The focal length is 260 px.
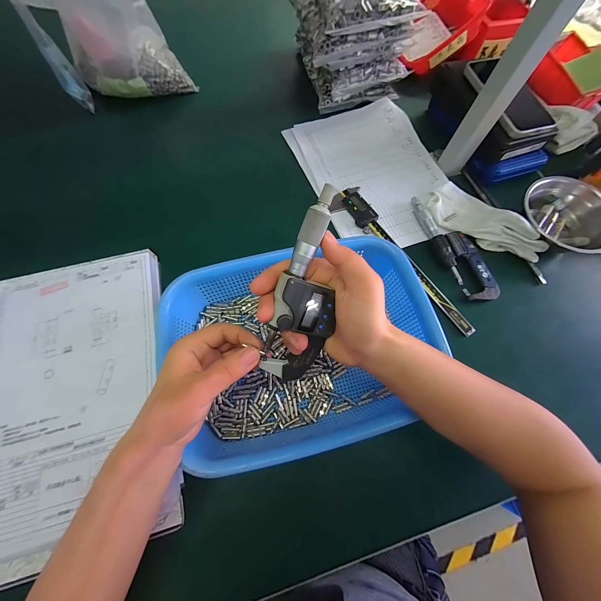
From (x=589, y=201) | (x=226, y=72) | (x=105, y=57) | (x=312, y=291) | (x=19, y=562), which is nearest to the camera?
(x=312, y=291)

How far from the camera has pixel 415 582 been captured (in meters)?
0.32

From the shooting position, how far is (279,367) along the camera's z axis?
0.22 metres

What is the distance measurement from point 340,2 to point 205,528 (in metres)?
0.72

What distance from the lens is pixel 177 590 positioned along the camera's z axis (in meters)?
0.26

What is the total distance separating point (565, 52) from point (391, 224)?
49.4cm

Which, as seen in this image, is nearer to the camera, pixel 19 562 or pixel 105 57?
pixel 19 562

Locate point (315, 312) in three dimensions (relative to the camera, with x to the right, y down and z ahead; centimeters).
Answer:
(1.2, 0.9, 20.7)

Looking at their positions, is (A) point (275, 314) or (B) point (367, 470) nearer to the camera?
(A) point (275, 314)

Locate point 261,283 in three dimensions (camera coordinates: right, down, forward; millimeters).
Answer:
(-31, -13, 201)

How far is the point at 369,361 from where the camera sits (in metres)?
0.20

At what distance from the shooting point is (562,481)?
0.636ft

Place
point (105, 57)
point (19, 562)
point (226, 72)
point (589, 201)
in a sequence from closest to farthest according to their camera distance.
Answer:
point (19, 562) < point (589, 201) < point (105, 57) < point (226, 72)

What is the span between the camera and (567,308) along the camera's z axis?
35.7cm

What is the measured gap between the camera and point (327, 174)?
433 millimetres

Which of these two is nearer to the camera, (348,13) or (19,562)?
(19,562)

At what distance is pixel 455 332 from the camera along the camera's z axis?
348 mm

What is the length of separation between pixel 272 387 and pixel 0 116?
46.78 inches

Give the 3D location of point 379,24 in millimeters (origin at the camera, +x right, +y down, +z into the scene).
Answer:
(117, -409, 379)

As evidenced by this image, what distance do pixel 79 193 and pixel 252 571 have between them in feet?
1.97

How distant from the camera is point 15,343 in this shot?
1.007 ft

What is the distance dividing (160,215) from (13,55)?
76.0 cm

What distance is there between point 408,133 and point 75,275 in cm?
57.4
